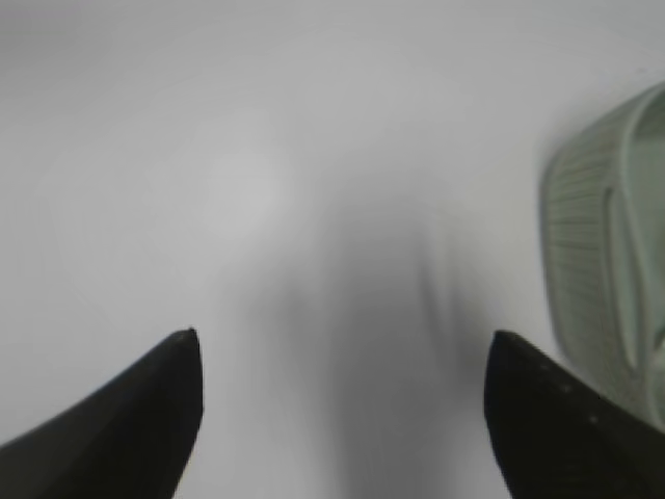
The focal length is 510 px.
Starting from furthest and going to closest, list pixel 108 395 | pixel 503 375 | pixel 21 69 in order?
1. pixel 21 69
2. pixel 503 375
3. pixel 108 395

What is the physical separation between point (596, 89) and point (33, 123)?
28.6 centimetres

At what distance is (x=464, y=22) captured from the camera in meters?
0.27

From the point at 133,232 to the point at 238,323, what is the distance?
0.07 metres

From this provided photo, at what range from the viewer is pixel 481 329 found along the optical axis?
272mm

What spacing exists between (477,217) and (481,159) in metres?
0.03

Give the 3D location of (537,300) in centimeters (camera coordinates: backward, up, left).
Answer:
(-27.6, -3.7, -11.0)

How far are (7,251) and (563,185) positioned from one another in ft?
0.91

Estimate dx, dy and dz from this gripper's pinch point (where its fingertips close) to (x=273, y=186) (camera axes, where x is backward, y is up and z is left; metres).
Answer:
(-0.139, 0.055, 0.032)

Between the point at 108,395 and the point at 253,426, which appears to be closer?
the point at 108,395

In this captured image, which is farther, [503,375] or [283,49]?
[283,49]

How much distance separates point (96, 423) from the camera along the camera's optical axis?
0.259 ft

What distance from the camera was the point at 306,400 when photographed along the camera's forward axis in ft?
0.87

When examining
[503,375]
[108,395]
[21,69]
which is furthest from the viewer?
[21,69]

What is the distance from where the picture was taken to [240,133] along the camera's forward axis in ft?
0.85

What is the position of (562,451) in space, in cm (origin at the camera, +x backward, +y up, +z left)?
(-8.4, -3.6, -3.8)

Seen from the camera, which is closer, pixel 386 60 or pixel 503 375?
pixel 503 375

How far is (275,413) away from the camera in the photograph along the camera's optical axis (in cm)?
26.4

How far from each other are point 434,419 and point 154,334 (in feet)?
0.50

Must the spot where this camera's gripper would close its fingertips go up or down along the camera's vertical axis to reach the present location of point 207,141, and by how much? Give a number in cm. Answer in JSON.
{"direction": "up", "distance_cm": 7.7}

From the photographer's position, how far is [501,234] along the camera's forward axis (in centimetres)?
27.0

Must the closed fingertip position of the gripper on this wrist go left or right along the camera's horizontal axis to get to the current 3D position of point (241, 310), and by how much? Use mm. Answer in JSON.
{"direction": "left", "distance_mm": 49}

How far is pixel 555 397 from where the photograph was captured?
3.45 inches

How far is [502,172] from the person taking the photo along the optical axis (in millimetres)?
269

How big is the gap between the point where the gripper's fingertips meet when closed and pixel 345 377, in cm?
15.2

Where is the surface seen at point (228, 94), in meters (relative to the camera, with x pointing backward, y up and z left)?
(-0.258, 0.070, 0.053)
